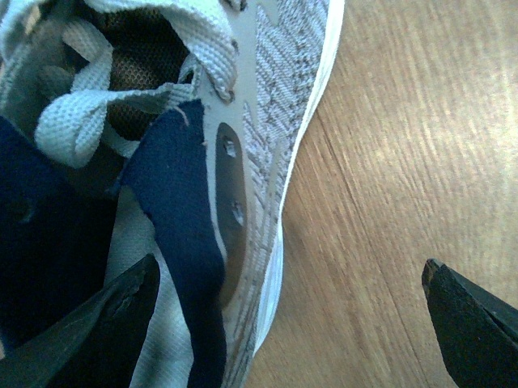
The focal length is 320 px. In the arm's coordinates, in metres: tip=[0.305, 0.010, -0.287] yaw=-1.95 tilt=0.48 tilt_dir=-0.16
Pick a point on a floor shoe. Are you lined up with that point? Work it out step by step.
Floor shoe: pixel (275, 106)
Going straight down, the gripper lands at: (288, 230)
Offset right in the image ≈ -0.005 m
Offset up in the image ≈ 0.054 m
Image right, in the arm's axes = (cos(yaw), sin(yaw)) = (cos(-1.95), sin(-1.95)) = (-0.370, -0.929)
Image up, in the arm's axes = (-sin(yaw), cos(yaw)) = (0.929, -0.370)
Move = offset right * image right + offset up * image up = -0.005 * (-0.370, -0.929) + 0.054 * (0.929, -0.370) = (0.052, -0.015) m
Target = tip + move = (0.305, 0.010) + (0.052, -0.015) = (0.357, -0.005) m
Distance to move = sqrt(0.052^2 + (-0.015)^2) = 0.054 m
Lined up (within 0.02 m)? 0.054 >= 0.02, so no
